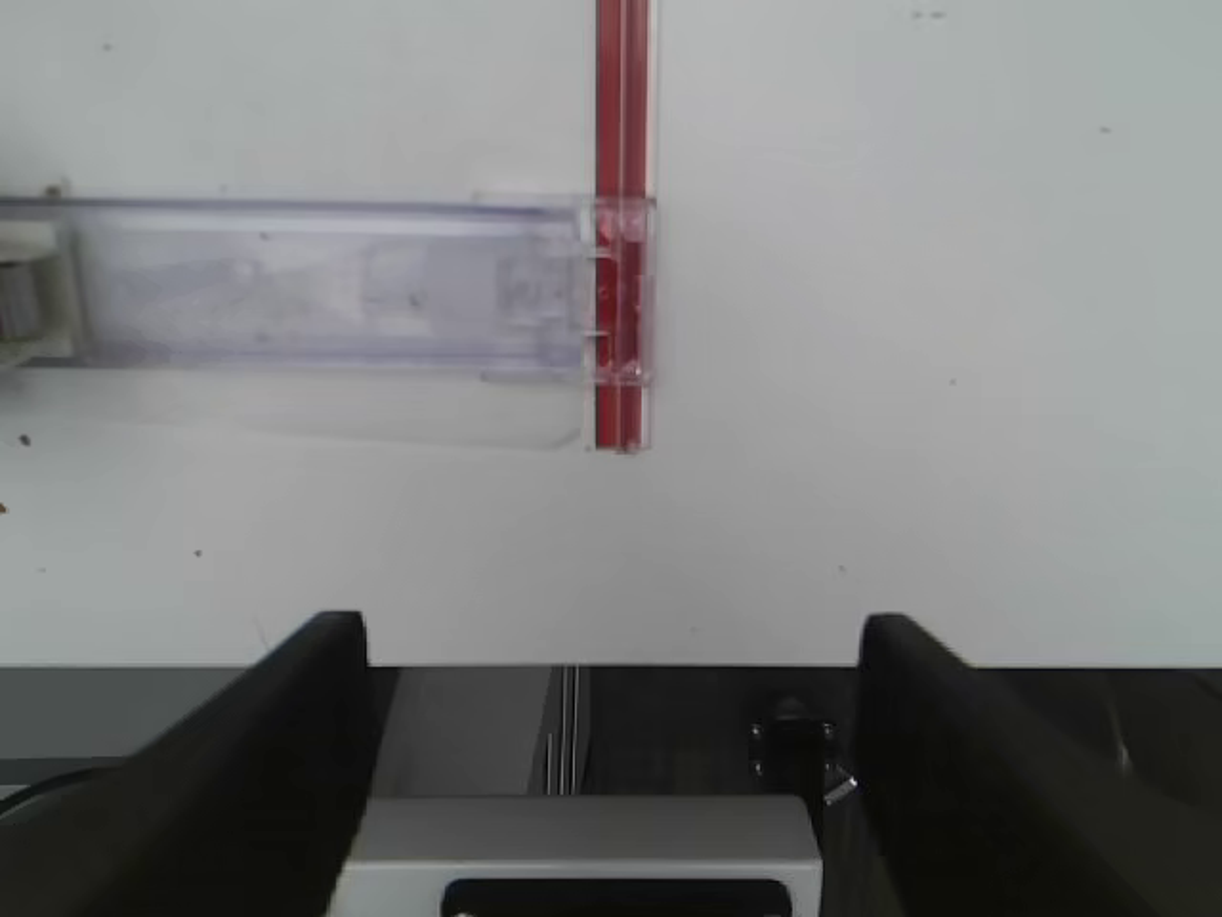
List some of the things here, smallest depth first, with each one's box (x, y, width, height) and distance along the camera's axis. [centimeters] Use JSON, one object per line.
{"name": "clear plastic tray", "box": [0, 199, 653, 198], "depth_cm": 19.5}
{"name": "red strip", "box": [596, 0, 55, 451], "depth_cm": 20.6}

